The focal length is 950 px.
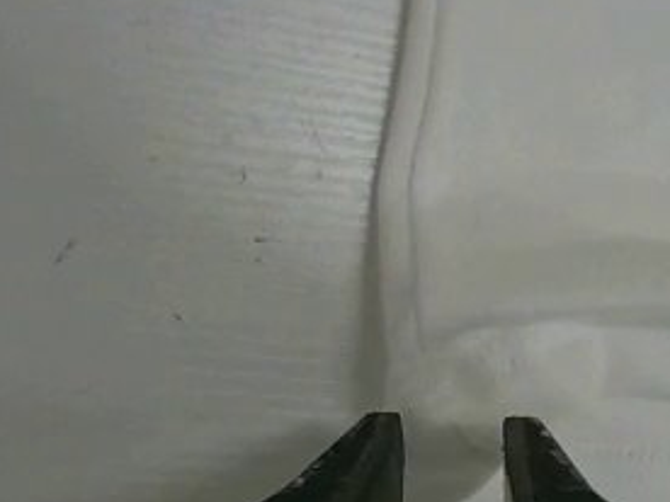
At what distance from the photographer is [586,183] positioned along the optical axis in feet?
0.57

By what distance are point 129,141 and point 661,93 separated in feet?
0.32

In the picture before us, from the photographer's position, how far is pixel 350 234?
16.3 cm

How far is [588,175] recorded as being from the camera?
0.17 metres

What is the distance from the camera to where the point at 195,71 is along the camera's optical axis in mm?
159

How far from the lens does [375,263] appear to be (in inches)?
6.46

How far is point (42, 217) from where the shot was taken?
153mm

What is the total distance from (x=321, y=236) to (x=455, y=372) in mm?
34

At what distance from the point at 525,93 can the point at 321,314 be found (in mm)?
55

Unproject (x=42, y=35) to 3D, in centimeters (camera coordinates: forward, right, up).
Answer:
(15.5, -4.3, 3.2)

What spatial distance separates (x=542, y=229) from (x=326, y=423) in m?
0.05

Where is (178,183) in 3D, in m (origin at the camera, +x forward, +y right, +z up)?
(0.158, -0.024, 0.010)

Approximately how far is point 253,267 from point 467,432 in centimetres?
4.8

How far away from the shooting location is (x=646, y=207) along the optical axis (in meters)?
0.18

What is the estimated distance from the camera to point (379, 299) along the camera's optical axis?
164mm

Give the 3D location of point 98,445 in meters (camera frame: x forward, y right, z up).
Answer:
(0.153, -0.037, -0.031)

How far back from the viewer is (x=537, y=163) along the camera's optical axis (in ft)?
0.56
